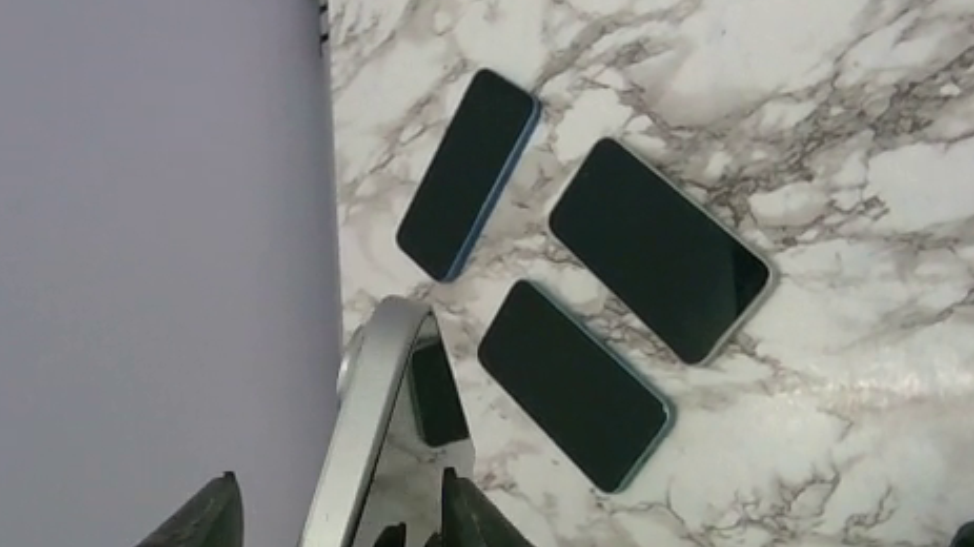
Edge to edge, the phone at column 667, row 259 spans 66 millimeters.
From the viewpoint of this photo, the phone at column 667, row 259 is 471 millimeters away.
